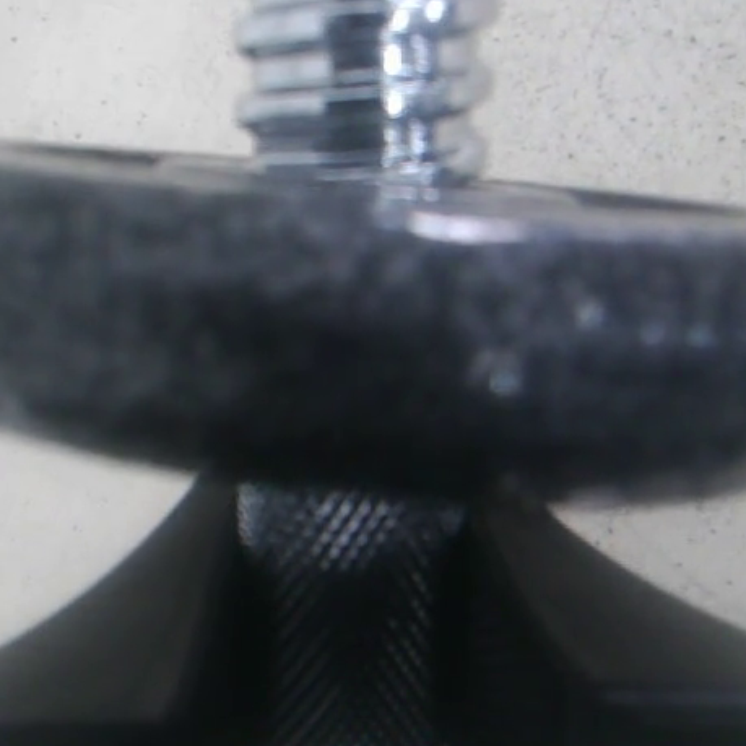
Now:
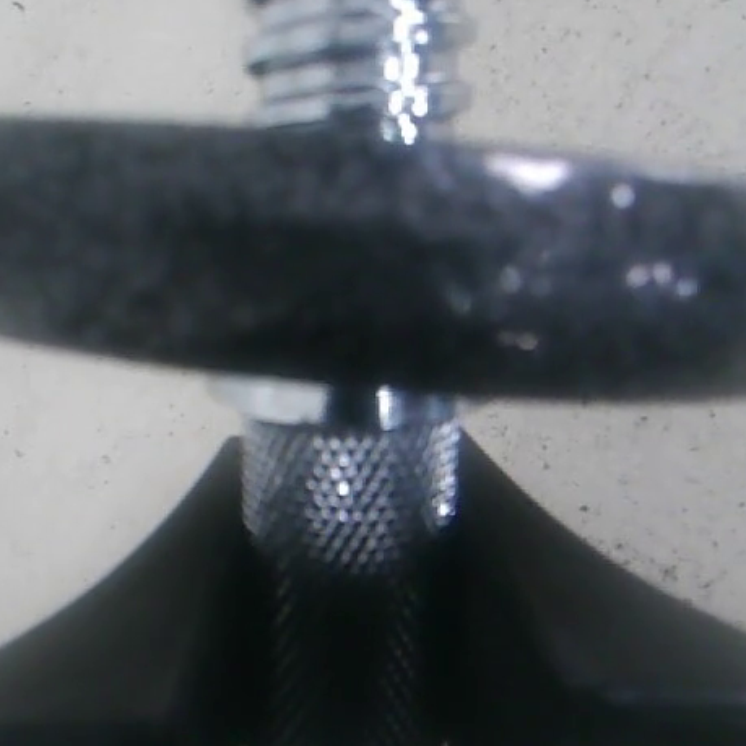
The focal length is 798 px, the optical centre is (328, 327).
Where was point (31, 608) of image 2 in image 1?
[119, 553]
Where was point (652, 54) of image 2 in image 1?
out of view
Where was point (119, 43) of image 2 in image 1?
out of view
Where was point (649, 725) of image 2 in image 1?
on the gripper
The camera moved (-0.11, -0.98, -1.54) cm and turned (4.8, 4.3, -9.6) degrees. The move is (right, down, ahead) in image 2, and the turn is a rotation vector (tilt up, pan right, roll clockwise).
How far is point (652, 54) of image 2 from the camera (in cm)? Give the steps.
Same point in image 1: out of view, so can't triangulate
Depth by eye ≈ 18.0 cm
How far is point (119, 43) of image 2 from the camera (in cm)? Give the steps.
Same point in image 1: out of view, so can't triangulate
Depth by eye ≈ 24.0 cm
